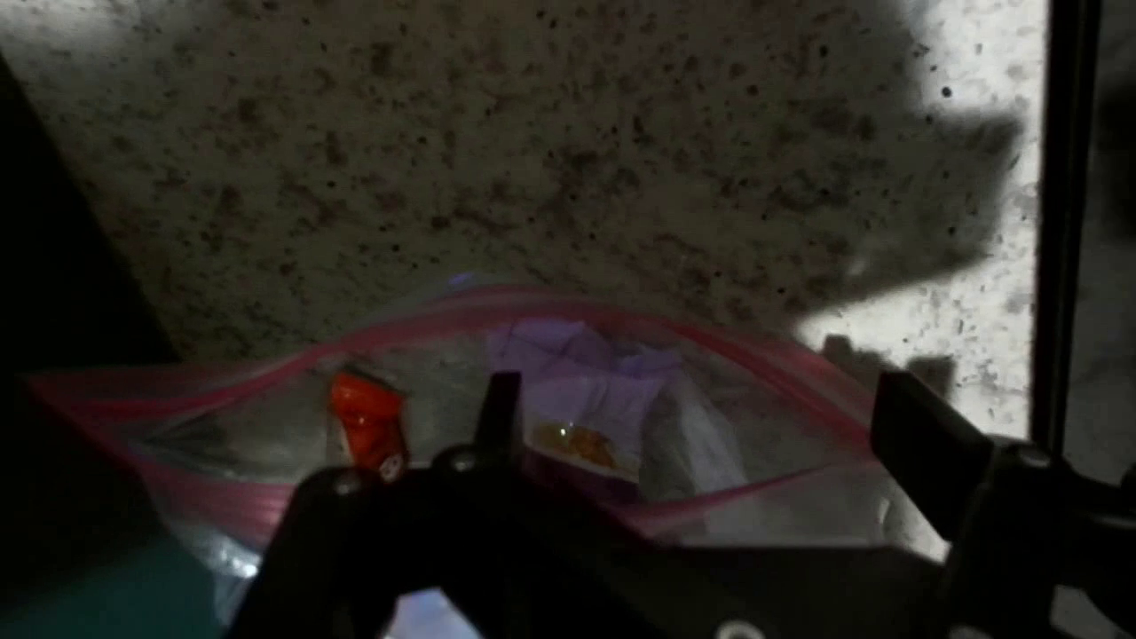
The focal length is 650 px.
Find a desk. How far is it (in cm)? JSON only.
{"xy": [549, 161], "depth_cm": 18.4}
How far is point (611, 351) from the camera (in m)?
0.207
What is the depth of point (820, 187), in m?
0.178
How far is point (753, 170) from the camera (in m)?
0.178
